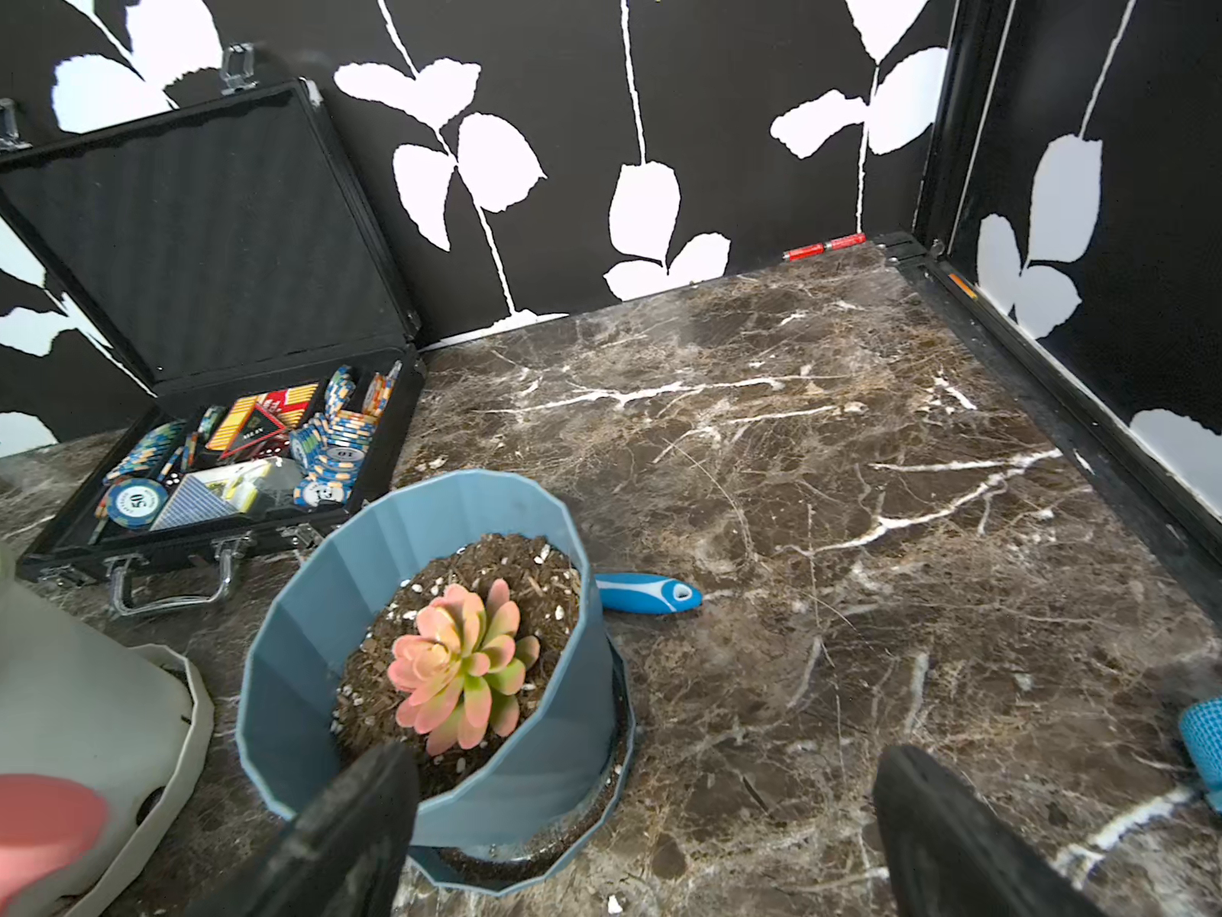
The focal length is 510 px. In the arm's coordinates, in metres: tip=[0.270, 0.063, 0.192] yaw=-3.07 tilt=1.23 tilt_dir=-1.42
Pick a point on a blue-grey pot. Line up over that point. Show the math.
Blue-grey pot: at (545, 769)
Where the gripper would land: (728, 898)
Gap right in the picture ≈ -0.054 m
Gap up in the picture ≈ 0.025 m
Picture right, in the arm's axes = (cos(yaw), sin(yaw)) = (cos(-3.07), sin(-3.07)) = (-0.997, -0.072)
Picture up, in the arm's axes = (-sin(yaw), cos(yaw)) = (0.072, -0.997)
Move = gap right × picture right + gap up × picture up = -0.054 × (-0.997, -0.072) + 0.025 × (0.072, -0.997) = (0.056, -0.021) m
Goal = tip + move = (0.270, 0.063) + (0.056, -0.021) = (0.326, 0.042) m
Length of the move = √(0.056² + (-0.021)²) = 0.060 m
Lined up to begin with (within 0.02 m)? 0.060 ≥ 0.02, so no
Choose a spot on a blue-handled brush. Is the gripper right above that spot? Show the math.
Blue-handled brush: at (637, 594)
Where the gripper would land: (728, 898)
Gap right in the picture ≈ -0.039 m
Gap up in the picture ≈ 0.136 m
Picture right, in the arm's axes = (cos(yaw), sin(yaw)) = (cos(-3.07), sin(-3.07)) = (-0.997, -0.072)
Picture up, in the arm's axes = (-sin(yaw), cos(yaw)) = (0.072, -0.997)
Move = gap right × picture right + gap up × picture up = -0.039 × (-0.997, -0.072) + 0.136 × (0.072, -0.997) = (0.049, -0.133) m
Goal = tip + move = (0.270, 0.063) + (0.049, -0.133) = (0.319, -0.070) m
Length of the move = √(0.049² + (-0.133)²) = 0.142 m
Lined up (within 0.02 m)? 0.142 ≥ 0.02, so no
